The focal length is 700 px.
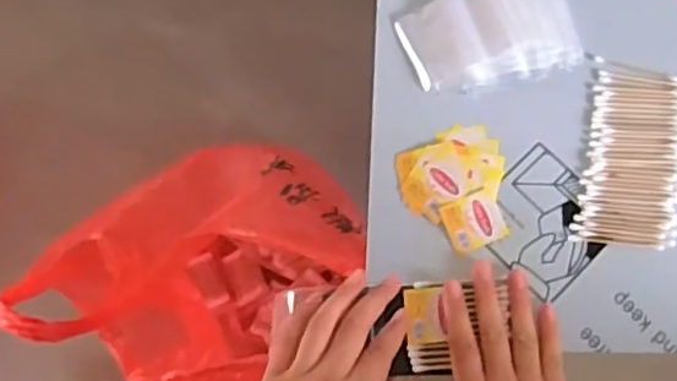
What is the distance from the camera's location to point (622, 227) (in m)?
0.507

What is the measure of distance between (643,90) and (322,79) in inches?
24.59

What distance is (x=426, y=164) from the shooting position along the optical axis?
1.767ft

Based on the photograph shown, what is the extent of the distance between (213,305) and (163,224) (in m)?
0.255

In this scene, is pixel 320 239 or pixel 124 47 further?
pixel 124 47

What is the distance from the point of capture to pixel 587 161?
52.5 cm

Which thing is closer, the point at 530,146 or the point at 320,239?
the point at 530,146

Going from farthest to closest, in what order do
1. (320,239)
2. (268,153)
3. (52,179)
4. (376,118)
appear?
(52,179) → (268,153) → (320,239) → (376,118)

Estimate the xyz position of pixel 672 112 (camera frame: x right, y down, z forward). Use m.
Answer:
(0.264, -0.062, 0.523)

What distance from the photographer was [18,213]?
1054mm

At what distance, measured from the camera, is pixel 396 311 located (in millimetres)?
509

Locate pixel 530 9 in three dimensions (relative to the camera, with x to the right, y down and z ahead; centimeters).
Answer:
(15.9, -15.0, 56.0)

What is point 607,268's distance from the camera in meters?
0.503

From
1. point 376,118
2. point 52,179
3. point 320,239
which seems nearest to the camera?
point 376,118

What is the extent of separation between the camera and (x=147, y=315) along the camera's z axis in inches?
36.05

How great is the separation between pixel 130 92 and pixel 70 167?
0.137 metres

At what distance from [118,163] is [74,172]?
6.0 cm

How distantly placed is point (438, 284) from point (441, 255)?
22 mm

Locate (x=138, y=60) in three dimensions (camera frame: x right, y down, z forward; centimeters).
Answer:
(-29.8, -19.9, 111.8)

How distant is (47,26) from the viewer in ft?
3.893

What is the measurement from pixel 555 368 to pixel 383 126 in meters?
0.223

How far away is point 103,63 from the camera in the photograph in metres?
1.137

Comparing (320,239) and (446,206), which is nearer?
(446,206)
